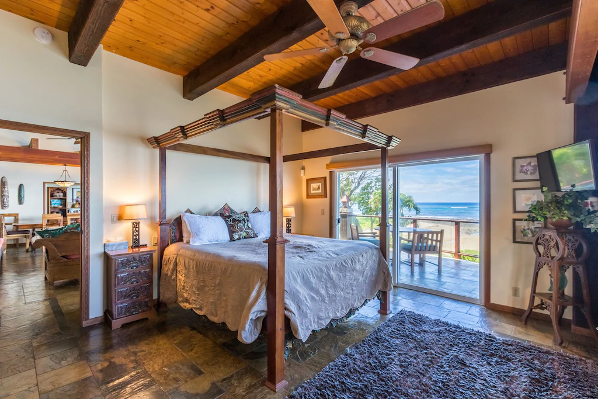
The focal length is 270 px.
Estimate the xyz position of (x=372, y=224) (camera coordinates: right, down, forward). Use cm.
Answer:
(130, 44, 477)

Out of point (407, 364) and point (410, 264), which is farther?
point (410, 264)

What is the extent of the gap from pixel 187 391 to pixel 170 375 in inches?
10.4

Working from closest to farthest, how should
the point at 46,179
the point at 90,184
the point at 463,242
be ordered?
1. the point at 90,184
2. the point at 463,242
3. the point at 46,179

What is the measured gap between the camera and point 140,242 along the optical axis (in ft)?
11.2

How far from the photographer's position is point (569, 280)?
9.75 ft

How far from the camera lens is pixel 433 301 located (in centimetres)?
370

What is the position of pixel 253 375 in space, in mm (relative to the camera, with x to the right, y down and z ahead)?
(-358, 1371, 2109)

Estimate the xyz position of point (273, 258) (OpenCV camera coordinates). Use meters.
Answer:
(-0.19, 0.44, 2.01)

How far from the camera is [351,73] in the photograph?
10.9ft

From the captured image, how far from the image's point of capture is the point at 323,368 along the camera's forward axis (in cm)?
220

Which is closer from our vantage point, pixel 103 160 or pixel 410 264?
pixel 103 160

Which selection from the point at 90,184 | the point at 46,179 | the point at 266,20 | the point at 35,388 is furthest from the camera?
the point at 46,179

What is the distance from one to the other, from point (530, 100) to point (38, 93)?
5.33 m

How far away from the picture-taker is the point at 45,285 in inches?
165

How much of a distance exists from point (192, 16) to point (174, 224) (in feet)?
7.74

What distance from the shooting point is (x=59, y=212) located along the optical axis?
300 inches

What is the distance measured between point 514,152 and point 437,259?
1829 millimetres

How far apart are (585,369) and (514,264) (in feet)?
4.33

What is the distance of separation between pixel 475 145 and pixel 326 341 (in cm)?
307

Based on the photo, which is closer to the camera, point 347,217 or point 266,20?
point 266,20

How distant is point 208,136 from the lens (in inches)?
160

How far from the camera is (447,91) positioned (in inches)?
147
